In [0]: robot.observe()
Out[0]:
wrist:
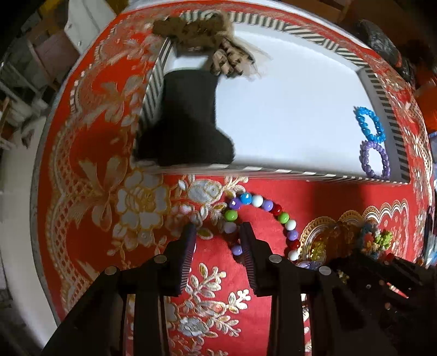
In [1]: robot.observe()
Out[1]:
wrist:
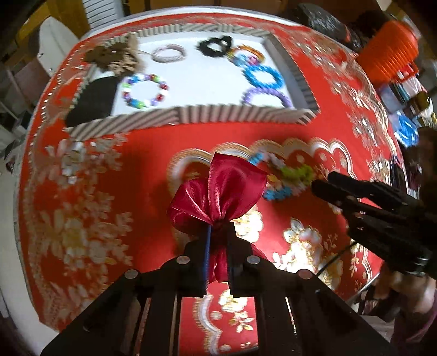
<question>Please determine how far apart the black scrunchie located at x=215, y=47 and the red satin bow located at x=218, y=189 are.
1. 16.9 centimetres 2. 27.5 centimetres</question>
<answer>2.</answer>
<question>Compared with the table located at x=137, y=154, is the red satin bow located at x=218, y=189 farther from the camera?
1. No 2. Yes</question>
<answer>1.</answer>
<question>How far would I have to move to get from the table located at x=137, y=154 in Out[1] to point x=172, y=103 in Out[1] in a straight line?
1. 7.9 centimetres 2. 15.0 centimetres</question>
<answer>1.</answer>
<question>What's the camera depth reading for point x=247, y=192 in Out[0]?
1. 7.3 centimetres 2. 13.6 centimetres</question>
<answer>2.</answer>
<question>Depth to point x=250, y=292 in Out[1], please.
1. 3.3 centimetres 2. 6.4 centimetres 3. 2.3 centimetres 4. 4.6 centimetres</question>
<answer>2.</answer>
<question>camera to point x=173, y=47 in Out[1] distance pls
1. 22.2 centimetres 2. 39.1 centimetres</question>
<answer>1.</answer>
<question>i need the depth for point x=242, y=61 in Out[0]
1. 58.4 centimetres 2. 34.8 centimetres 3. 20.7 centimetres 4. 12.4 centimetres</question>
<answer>4.</answer>
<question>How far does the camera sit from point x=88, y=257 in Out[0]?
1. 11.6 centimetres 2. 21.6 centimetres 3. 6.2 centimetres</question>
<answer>1.</answer>
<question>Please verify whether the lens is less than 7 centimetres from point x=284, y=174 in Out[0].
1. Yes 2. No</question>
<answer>2.</answer>
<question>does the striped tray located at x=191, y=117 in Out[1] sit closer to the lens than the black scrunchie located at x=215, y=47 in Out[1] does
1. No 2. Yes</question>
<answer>2.</answer>
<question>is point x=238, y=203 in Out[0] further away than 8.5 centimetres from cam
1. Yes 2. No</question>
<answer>1.</answer>
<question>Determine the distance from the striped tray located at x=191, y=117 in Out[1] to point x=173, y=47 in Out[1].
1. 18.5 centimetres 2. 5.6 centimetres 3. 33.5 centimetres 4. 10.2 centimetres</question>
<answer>1.</answer>
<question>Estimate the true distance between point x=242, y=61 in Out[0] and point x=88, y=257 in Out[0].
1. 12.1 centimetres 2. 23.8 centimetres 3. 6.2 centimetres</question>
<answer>2.</answer>
